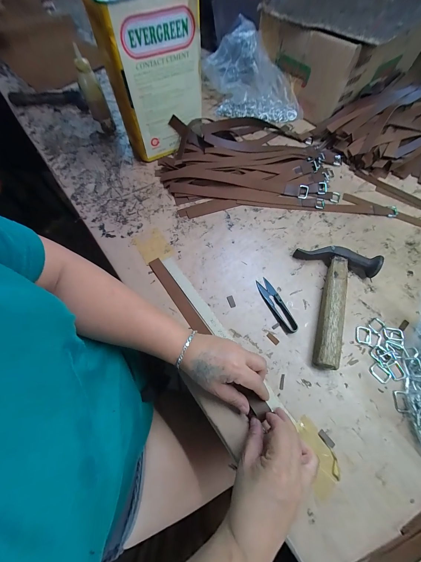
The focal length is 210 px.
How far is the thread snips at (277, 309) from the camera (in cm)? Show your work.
Edges: (257, 280), (291, 333)
True size ≈ 10.1 cm
Apparent size = √((291 − 257)² + (333 − 280)²) = 63 px
Distance = focal length × true size ÷ apparent size = 210 × 10.1 ÷ 63 = 33.7 cm
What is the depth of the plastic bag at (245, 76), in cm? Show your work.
Edges: (239, 16), (301, 117)
True size ≈ 29.2 cm
Apparent size = √((301 − 239)² + (117 − 16)²) = 119 px
Distance = focal length × true size ÷ apparent size = 210 × 29.2 ÷ 119 = 51.5 cm
